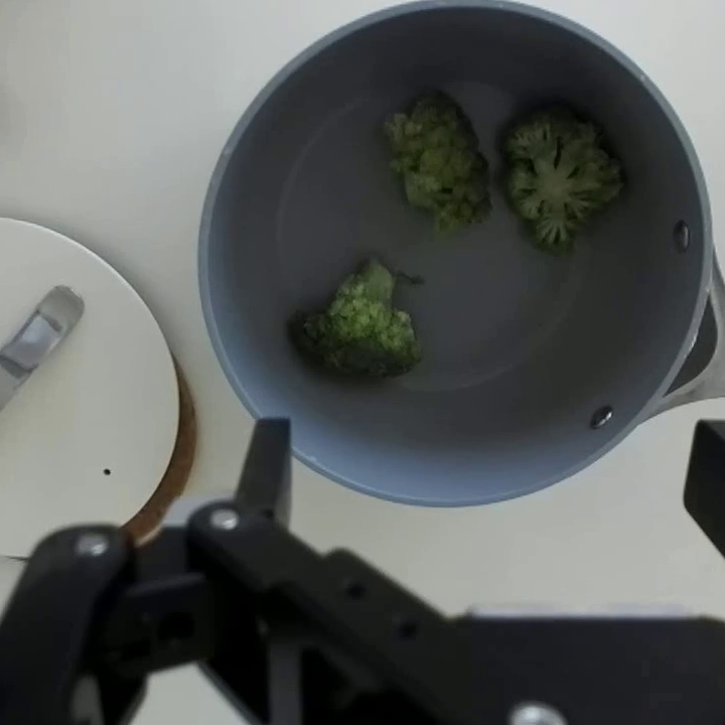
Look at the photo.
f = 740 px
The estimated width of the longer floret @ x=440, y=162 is 40 mm.
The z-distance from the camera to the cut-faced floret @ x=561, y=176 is 354 mm.
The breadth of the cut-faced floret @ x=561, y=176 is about 50 mm.
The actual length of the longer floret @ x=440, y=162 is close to 63 mm.
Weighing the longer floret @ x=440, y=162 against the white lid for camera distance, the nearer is the longer floret.
